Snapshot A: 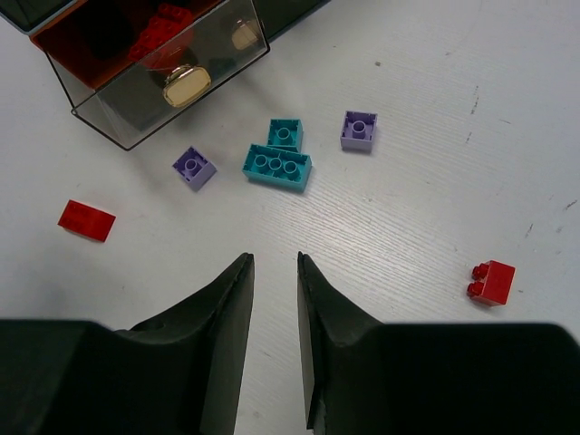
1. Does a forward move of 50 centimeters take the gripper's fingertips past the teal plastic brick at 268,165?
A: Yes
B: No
A
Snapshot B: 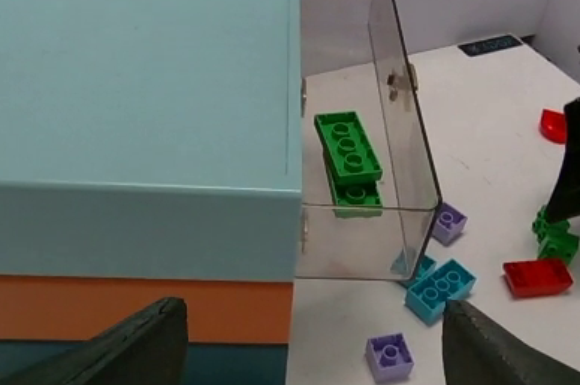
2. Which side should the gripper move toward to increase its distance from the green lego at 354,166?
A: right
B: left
B
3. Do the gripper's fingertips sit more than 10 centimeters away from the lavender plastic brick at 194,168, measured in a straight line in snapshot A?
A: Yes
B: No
A
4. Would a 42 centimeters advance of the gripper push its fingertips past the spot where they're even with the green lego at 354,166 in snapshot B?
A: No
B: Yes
B
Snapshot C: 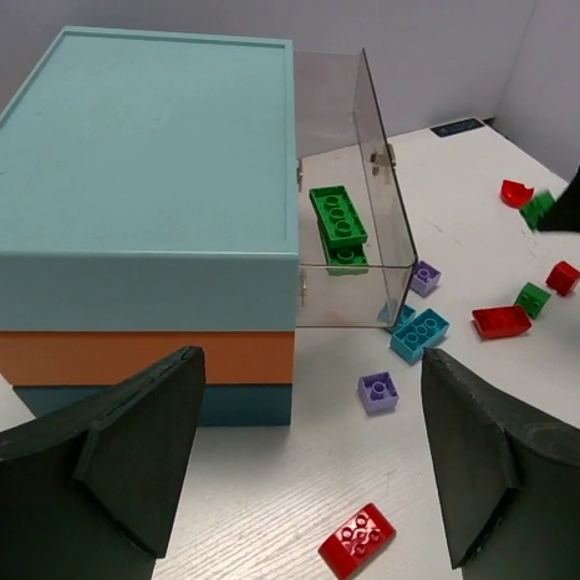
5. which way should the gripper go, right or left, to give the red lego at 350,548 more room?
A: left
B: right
A
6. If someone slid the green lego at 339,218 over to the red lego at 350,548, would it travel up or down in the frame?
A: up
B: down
B
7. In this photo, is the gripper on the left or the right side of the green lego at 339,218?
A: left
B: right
A
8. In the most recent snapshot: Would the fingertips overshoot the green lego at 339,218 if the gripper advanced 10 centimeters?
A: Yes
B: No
B
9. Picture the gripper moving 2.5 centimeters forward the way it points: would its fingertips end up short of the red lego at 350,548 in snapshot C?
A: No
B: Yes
A
